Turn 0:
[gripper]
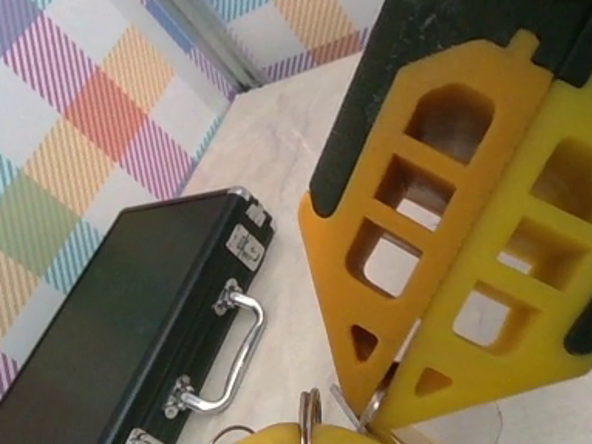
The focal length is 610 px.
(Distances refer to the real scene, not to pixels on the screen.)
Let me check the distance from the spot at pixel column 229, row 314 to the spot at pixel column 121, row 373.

105 mm

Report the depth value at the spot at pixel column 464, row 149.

102 mm

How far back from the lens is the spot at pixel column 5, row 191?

661 mm

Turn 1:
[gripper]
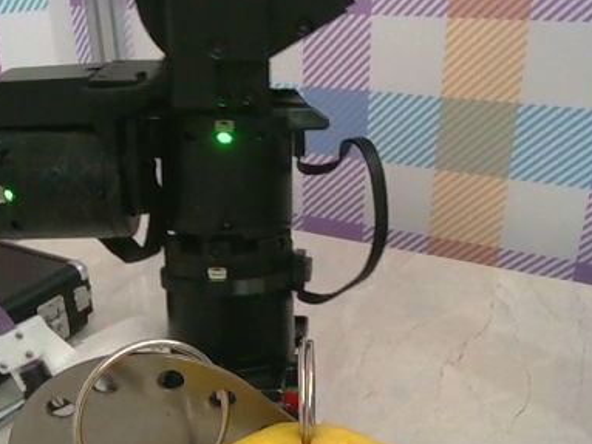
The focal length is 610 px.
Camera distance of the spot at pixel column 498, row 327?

552 mm

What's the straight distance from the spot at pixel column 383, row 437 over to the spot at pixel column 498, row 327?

185 mm

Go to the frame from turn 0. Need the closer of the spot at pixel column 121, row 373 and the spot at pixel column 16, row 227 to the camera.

the spot at pixel column 121, row 373

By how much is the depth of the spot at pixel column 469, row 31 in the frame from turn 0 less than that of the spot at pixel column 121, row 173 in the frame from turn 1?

145 mm

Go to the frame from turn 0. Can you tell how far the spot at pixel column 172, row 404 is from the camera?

480 mm

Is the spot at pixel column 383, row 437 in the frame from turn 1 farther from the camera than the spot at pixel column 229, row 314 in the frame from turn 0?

no

